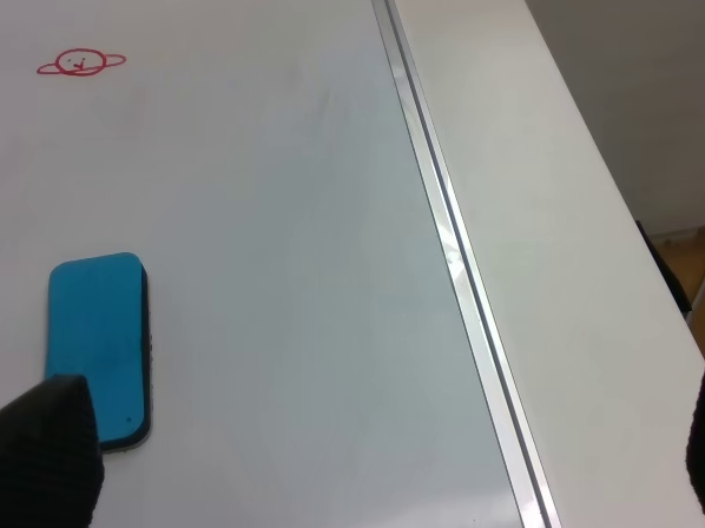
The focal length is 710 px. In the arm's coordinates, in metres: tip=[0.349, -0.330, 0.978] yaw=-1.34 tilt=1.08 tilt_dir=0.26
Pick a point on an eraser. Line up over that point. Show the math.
Eraser: at (98, 345)
Spot straight below the gripper: below the picture
Error right in the picture: about -0.169 m
Error up in the picture: about 0.166 m
Picture right, in the arm's axes = (cos(yaw), sin(yaw)) = (cos(-1.34), sin(-1.34)) = (0.229, -0.973)
Picture up, in the arm's axes = (-sin(yaw), cos(yaw)) = (0.973, 0.229)
Move = error right * picture right + error up * picture up = -0.169 * (0.229, -0.973) + 0.166 * (0.973, 0.229) = (0.123, 0.202) m
Goal = tip + move = (0.349, -0.330) + (0.123, 0.202) = (0.472, -0.128) m
Length of the move = sqrt(0.123^2 + 0.202^2) = 0.237 m
Lined up already (within 0.02 m)? 0.237 >= 0.02, so no
